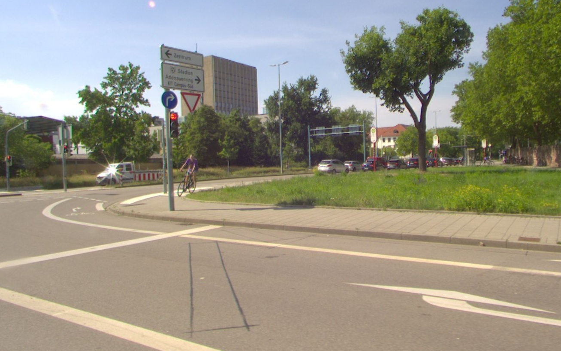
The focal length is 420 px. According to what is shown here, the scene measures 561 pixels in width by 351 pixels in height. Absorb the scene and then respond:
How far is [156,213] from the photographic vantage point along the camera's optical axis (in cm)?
1375

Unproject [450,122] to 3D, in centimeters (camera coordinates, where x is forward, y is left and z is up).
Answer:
(6383, -2644, 794)

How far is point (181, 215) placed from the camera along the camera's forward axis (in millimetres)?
13047

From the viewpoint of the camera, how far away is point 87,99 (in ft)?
179

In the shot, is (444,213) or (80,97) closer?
(444,213)

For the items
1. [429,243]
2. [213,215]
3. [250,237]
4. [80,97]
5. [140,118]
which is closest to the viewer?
[429,243]

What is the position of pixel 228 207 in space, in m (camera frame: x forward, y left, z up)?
(14.35, 1.75, -1.04)

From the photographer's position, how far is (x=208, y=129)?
71.3 m

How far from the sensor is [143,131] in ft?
185

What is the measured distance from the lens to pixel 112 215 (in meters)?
14.5

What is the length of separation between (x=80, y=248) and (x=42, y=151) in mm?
45241

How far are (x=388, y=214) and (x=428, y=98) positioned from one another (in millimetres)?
18184

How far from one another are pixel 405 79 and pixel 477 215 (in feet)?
54.1

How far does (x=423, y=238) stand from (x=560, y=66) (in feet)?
99.3

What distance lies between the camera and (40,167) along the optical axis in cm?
5879

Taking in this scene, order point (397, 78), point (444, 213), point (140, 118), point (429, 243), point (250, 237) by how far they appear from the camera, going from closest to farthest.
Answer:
point (429, 243) < point (250, 237) < point (444, 213) < point (397, 78) < point (140, 118)

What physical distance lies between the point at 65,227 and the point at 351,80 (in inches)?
808

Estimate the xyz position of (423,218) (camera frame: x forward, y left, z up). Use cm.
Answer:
(1046, -362, -103)

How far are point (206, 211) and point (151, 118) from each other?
152 ft

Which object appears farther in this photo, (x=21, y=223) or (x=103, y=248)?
(x=21, y=223)

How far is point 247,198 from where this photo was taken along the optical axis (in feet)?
50.5

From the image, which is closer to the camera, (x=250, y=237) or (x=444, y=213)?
(x=250, y=237)

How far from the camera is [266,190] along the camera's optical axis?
62.2 ft
